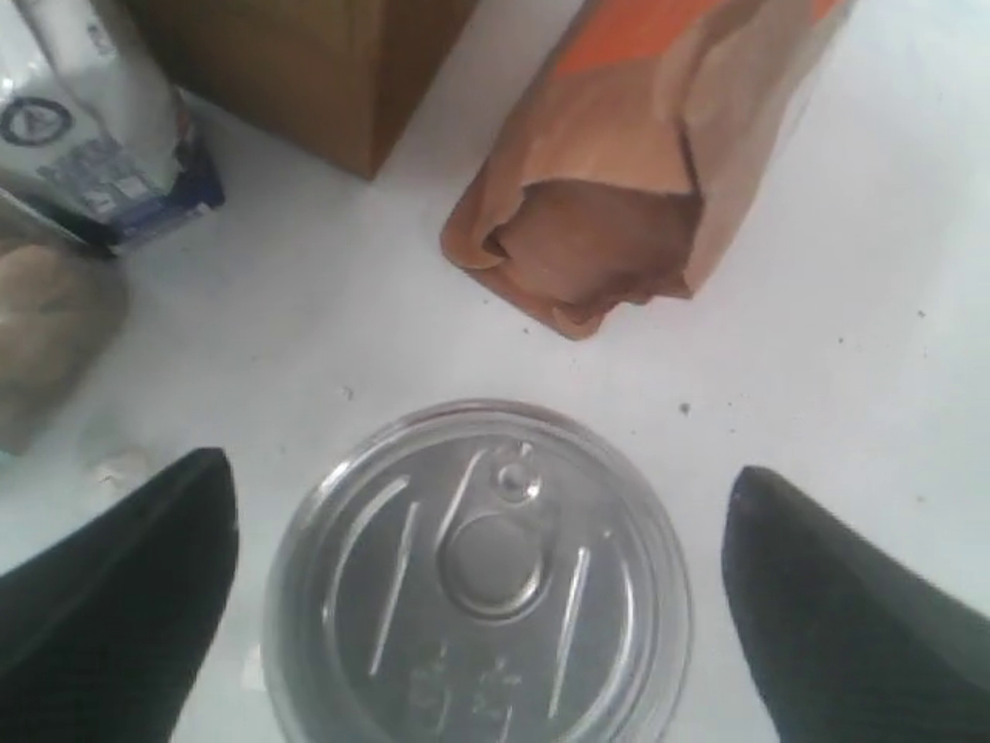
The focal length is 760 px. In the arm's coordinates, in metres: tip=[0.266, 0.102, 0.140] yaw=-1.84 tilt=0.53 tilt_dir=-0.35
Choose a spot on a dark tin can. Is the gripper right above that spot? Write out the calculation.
Dark tin can: at (481, 575)
Spot straight below the gripper: (483, 535)
Offset right in the image ≈ 0.000 m
Offset up in the image ≈ -0.007 m
Image right, in the arm's axes = (cos(yaw), sin(yaw)) = (cos(-1.84), sin(-1.84)) = (-0.266, -0.964)
Image up, in the arm's axes = (-sin(yaw), cos(yaw)) = (0.964, -0.266)
Move = offset right * image right + offset up * image up = 0.000 * (-0.266, -0.964) + (-0.007) * (0.964, -0.266) = (-0.007, 0.002) m
Target = tip + move = (0.266, 0.102) + (-0.007, 0.002) = (0.259, 0.104) m
Length of the move = sqrt((-0.007)^2 + 0.002^2) = 0.007 m
Lined up (within 0.02 m)? 0.007 < 0.02, so yes
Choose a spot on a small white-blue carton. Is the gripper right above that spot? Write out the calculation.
Small white-blue carton: at (109, 138)
Spot straight below the gripper: (483, 535)
Offset right in the image ≈ -0.090 m
Offset up in the image ≈ 0.088 m
Image right, in the arm's axes = (cos(yaw), sin(yaw)) = (cos(-1.84), sin(-1.84)) = (-0.266, -0.964)
Image up, in the arm's axes = (-sin(yaw), cos(yaw)) = (0.964, -0.266)
Move = offset right * image right + offset up * image up = -0.090 * (-0.266, -0.964) + 0.088 * (0.964, -0.266) = (0.109, 0.063) m
Target = tip + move = (0.266, 0.102) + (0.109, 0.063) = (0.375, 0.165) m
Length of the move = sqrt(0.109^2 + 0.063^2) = 0.126 m
Lined up (within 0.02 m)? 0.126 >= 0.02, so no
